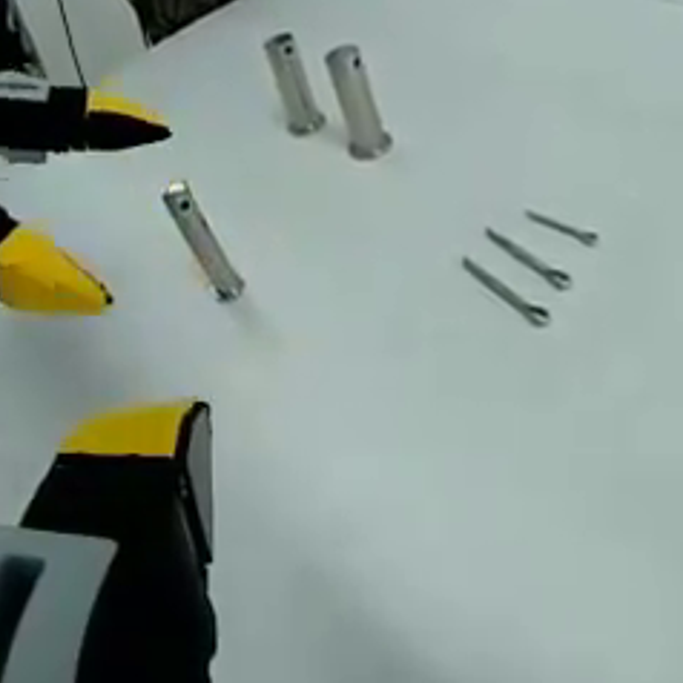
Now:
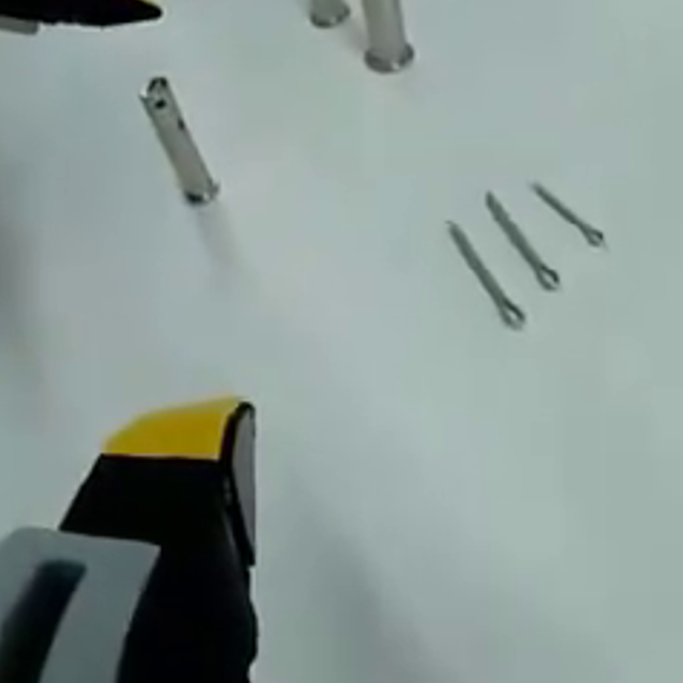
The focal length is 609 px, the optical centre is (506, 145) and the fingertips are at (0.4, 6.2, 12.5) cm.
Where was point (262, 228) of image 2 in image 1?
[293, 302]
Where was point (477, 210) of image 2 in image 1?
[481, 242]
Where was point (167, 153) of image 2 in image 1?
[194, 253]
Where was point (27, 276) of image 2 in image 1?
[77, 382]
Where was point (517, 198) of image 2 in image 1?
[515, 225]
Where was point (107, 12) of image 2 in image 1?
[117, 137]
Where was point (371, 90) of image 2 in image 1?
[360, 175]
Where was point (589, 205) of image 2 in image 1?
[579, 216]
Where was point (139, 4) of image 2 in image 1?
[146, 126]
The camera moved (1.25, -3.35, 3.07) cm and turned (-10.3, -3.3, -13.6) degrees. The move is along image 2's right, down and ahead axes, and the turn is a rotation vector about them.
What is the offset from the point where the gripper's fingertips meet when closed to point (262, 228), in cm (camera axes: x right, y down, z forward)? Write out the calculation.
Match in image 1: (293, 302)
Lens distortion: noticeable, but triangulation still works here
With the camera's turn undone = (293, 302) rotated by (10.3, 3.3, 13.6) degrees = (319, 141)
Disparity in y = 141 − 228 = -87 px
Pixels from centre = 141 − 145 = -4 px
Depth = (focal length × move down − pixels from centre × move ahead) / disparity = (609 × (-3.35) − (-4) × 3.07) / (-87) = (-2040.15 − (-12.28)) / (-87) = -2027.87 / (-87) = 23.3 cm
Right of the camera ≈ -10.0 cm
Down from the camera ≈ 3.4 cm
Offset = (right, down, depth) − fingertips = (-10.0, 3.4, 23.3) − (0.4, 6.2, 12.5) = (-10.4, -2.8, 10.8) cm
Between the fingers? no
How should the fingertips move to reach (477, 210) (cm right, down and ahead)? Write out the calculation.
Match in image 1: (481, 242)
Lens distortion: small
With the camera's turn undone = (481, 242) rotated by (10.3, 3.3, 13.6) degrees = (507, 128)
Disparity in y = 128 − 210 = -82 px
Pixels from centre = 128 − 145 = -17 px
Depth = (focal length × move down − pixels from centre × move ahead) / disparity = (609 × (-3.35) − (-17) × 3.07) / (-82) = (-2040.15 − (-52.19)) / (-82) = -1987.96 / (-82) = 24.2 cm
Right of the camera = (x − centre x) × depth / focal length = (477 − 506) × 24.2 / 609 = -1.2 cm
Down from the camera = (y − centre y) × depth / focal length = (210 − 145) × 24.2 / 609 = 2.6 cm
Offset = (right, down, depth) − fingertips = (-1.2, 2.6, 24.2) − (0.4, 6.2, 12.5) = (-1.6, -3.6, 11.7) cm
Between the fingers? no
